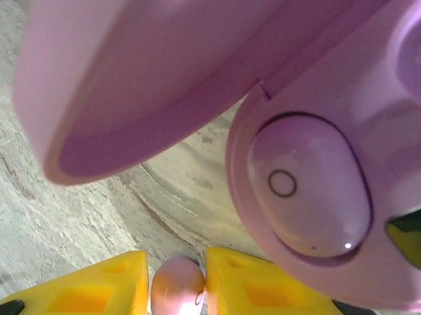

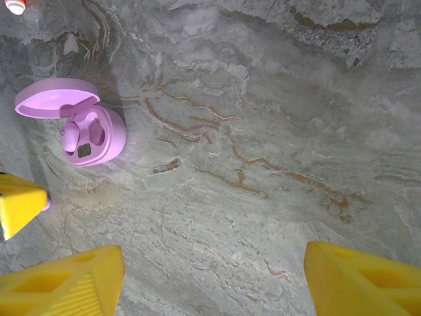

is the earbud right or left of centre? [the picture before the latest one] Right
